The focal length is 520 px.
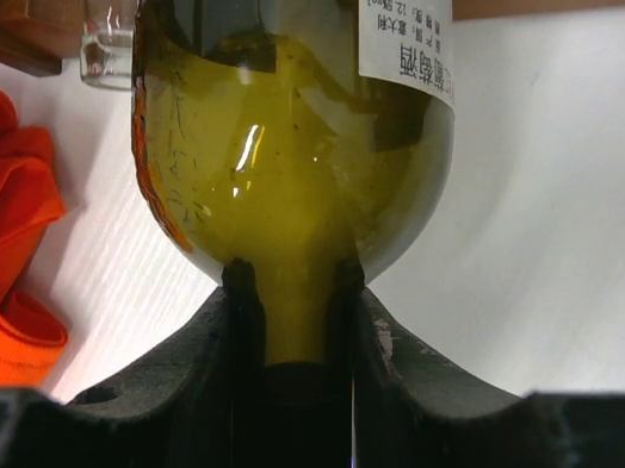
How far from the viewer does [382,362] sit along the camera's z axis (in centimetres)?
8.9

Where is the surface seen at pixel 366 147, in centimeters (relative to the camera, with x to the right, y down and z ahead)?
(1.2, -1.9, 11.0)

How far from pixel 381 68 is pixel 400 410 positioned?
0.073 metres

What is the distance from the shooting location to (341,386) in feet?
0.375

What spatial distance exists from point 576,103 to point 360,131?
0.362ft

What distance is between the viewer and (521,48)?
0.185 metres

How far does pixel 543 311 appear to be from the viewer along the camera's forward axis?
0.181m

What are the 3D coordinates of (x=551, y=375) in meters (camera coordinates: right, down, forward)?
(0.083, 0.049, 0.180)

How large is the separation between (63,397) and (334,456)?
17.3 centimetres

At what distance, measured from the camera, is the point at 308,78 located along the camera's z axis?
10.6cm

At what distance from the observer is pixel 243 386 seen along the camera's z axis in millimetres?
108

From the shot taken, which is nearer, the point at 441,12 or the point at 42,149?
the point at 441,12

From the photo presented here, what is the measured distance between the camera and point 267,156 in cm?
10.7

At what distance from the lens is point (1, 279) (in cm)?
22.2

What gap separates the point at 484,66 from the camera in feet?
0.616

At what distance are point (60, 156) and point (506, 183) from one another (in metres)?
0.194

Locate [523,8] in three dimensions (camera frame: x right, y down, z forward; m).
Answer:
(0.073, -0.078, 0.179)

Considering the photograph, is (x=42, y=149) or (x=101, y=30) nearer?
(x=101, y=30)

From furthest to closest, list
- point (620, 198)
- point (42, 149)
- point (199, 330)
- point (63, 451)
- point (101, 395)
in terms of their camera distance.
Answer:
point (42, 149) > point (620, 198) > point (199, 330) > point (101, 395) > point (63, 451)

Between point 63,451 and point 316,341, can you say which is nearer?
point 63,451

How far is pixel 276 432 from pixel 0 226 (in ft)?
0.548

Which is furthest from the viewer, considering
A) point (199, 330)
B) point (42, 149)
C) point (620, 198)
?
point (42, 149)
